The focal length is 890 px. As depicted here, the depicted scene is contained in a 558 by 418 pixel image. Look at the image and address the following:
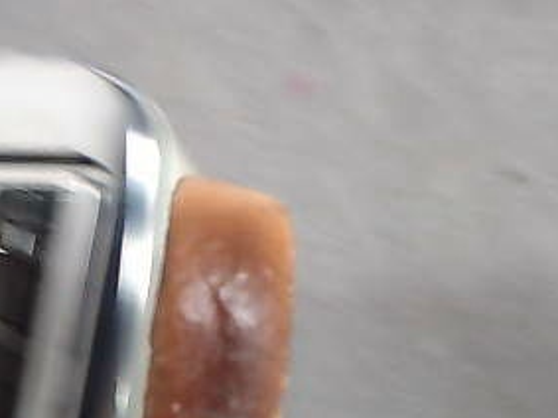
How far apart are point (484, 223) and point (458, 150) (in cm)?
4.6

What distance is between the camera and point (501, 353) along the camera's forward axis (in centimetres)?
45.8

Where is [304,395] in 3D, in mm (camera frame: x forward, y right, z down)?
(470, 14, 99)

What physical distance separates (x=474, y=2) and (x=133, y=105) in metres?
0.272

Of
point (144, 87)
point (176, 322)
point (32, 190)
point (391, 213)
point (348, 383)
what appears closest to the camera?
point (176, 322)

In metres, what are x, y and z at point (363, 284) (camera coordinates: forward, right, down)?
(0.488, 0.046, 0.041)

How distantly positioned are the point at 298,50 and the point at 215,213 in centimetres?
45.7

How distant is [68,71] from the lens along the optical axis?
0.355 meters

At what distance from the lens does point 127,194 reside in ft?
1.077

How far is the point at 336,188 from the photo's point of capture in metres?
0.515

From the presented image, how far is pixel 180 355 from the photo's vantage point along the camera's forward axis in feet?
0.341

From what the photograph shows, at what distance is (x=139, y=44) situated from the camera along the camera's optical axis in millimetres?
584

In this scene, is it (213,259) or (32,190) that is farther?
(32,190)

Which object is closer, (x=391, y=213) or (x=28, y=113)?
(x=28, y=113)

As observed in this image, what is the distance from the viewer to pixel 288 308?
0.358 ft

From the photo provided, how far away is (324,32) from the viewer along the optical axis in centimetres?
55.9

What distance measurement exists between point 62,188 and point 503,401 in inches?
9.71

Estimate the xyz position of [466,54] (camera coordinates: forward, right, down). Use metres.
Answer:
(0.532, 0.105, -0.086)

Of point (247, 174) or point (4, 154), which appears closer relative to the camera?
point (4, 154)

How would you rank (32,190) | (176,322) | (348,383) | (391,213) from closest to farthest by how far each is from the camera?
(176,322)
(32,190)
(348,383)
(391,213)

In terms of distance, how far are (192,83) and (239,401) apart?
473 millimetres

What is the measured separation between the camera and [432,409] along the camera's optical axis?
0.454 m

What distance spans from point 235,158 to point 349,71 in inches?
3.28
